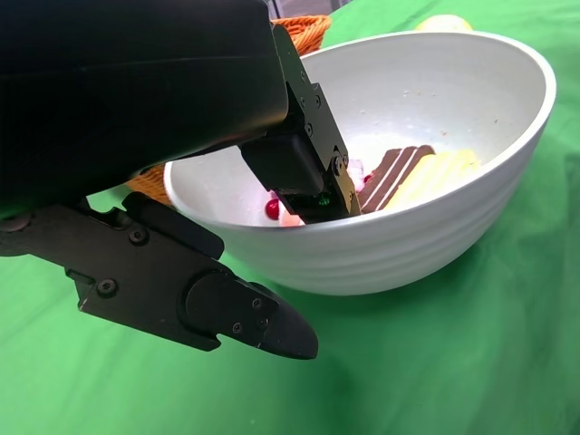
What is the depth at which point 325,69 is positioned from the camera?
0.282 m

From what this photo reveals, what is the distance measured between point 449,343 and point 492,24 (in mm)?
448

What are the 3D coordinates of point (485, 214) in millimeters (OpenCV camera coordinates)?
(79, -2, 147)

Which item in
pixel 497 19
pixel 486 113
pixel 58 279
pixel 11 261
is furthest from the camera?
pixel 497 19

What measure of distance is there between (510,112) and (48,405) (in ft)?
1.077

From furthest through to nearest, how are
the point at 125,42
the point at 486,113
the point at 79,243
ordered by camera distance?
1. the point at 486,113
2. the point at 79,243
3. the point at 125,42

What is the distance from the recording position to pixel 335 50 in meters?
0.272

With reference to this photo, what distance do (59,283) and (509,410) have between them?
339mm

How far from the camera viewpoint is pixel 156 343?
231 millimetres

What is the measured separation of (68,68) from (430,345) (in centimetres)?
18.6

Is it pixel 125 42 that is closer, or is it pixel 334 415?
pixel 125 42

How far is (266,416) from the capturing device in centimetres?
17.8

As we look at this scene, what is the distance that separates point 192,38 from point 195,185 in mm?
147

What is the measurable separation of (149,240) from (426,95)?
0.754 ft

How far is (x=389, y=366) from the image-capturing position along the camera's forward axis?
18.0 centimetres

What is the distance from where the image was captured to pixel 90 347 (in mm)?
243

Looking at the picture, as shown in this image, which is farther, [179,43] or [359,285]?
[359,285]

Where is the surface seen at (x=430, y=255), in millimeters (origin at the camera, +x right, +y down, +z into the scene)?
(57, 16, 151)

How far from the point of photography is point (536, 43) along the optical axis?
38.2 centimetres

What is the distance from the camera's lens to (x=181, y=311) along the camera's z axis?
0.108 metres

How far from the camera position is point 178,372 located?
21.1 centimetres

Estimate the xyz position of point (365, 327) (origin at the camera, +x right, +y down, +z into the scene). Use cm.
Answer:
(3.9, 6.1, 19.9)

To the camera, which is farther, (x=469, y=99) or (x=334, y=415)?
(x=469, y=99)
